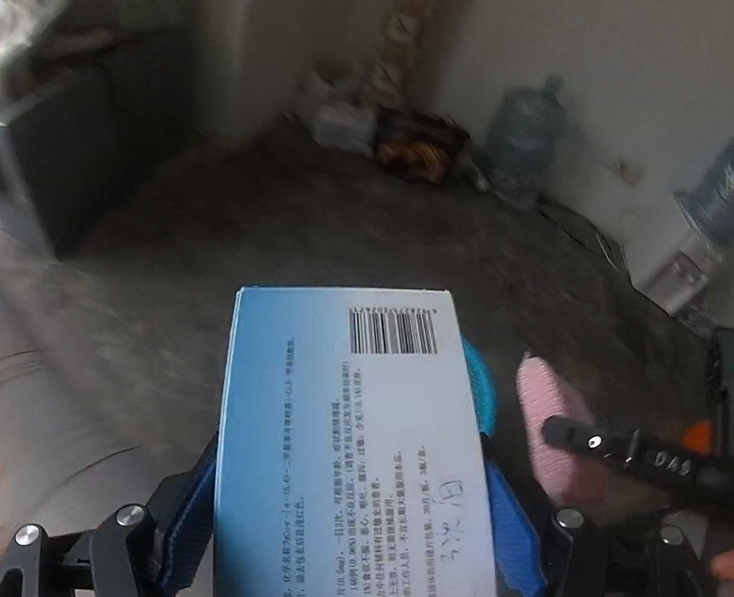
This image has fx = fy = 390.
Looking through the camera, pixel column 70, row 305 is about 64.4 centimetres away.
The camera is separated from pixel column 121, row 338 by 63.8 centimetres.
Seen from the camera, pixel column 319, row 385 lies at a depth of 10.2 centimetres.
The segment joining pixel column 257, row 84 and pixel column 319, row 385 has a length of 122.2 centimetres.
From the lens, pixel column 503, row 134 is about 116.9 centimetres away.
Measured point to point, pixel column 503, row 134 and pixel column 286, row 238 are 82.1 centimetres apart.
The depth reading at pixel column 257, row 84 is 104.7 centimetres.
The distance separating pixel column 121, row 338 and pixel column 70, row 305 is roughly 16.9 centimetres.
